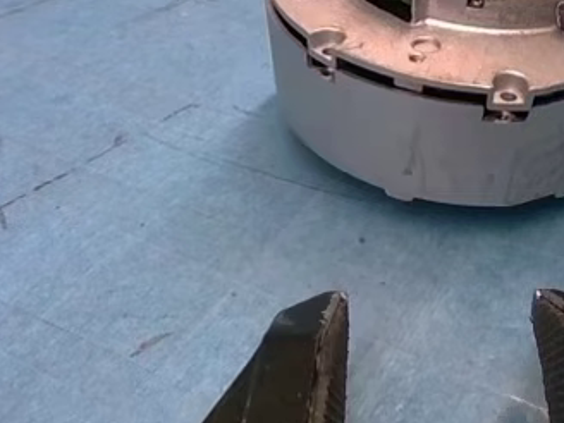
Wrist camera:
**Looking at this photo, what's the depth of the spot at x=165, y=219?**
5.9 in

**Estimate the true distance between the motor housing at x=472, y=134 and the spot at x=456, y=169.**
0.3 in

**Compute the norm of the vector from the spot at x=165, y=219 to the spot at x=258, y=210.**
0.8 in

